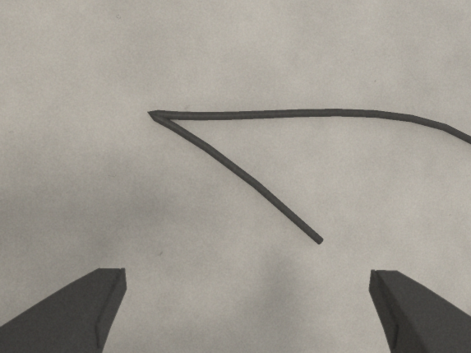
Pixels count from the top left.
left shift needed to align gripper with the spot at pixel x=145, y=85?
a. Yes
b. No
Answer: a
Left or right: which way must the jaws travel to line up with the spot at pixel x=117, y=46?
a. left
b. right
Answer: a
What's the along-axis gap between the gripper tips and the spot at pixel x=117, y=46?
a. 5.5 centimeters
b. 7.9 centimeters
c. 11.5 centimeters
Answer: c
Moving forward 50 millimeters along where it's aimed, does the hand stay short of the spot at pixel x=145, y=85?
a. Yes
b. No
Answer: a
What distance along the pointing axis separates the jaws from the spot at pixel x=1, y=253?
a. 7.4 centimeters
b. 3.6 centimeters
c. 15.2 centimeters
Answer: a
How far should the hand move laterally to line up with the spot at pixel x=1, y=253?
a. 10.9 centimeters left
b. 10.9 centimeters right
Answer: a
